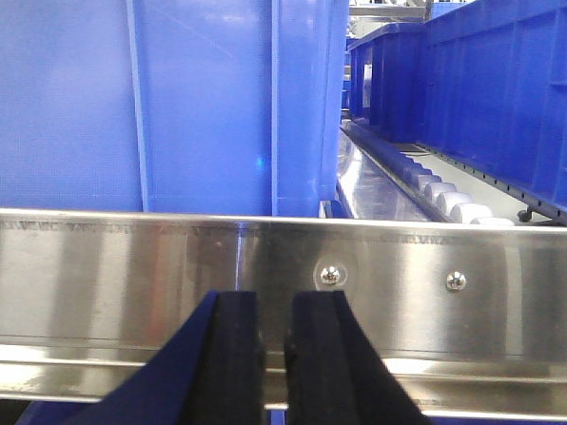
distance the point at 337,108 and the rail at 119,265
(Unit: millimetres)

Estimated: 130 millimetres.

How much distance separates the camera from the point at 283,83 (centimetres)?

The depth is 22.5 centimetres.

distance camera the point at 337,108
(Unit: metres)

0.232 metres or so.

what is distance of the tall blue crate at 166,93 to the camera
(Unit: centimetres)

Roughly 22.5 centimetres.

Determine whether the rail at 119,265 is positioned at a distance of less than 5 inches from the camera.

No.

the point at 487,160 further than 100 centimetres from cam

No.

